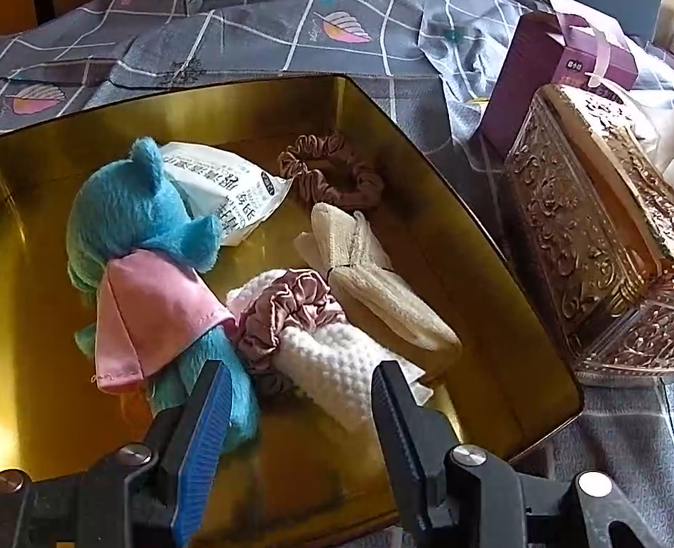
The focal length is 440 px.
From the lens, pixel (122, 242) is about 18.1 centimeters away.
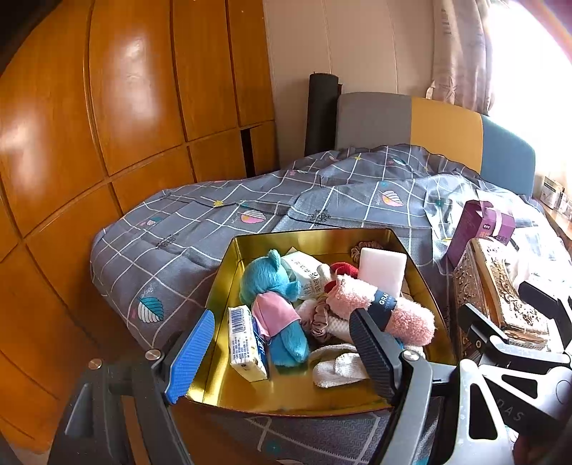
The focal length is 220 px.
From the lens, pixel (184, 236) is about 48.1 centimeters away.
